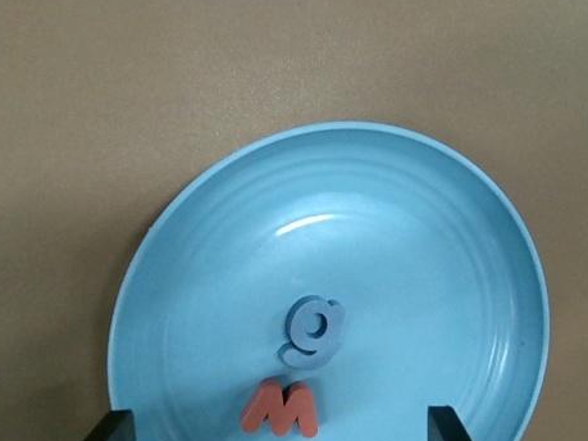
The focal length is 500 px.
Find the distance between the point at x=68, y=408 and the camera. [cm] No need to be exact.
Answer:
About 21 cm
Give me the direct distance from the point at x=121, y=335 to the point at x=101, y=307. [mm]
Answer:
About 25 mm
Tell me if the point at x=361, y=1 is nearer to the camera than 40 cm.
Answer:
Yes
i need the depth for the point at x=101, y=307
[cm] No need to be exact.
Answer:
About 21 cm
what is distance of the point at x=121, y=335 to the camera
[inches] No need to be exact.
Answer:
About 8 in
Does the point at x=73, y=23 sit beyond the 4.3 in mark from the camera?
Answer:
Yes
